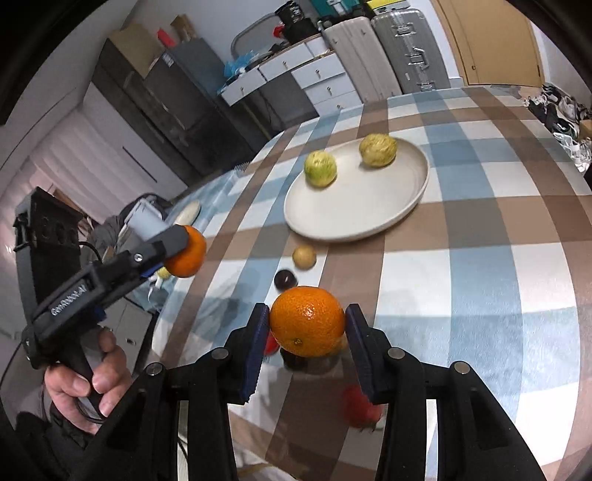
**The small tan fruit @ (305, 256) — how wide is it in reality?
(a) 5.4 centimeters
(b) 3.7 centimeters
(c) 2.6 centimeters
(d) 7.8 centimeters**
c

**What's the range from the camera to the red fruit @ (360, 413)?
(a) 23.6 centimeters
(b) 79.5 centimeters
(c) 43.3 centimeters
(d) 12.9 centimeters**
d

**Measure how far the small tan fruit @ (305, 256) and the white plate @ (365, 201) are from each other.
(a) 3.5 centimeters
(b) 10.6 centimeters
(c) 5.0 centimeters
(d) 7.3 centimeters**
b

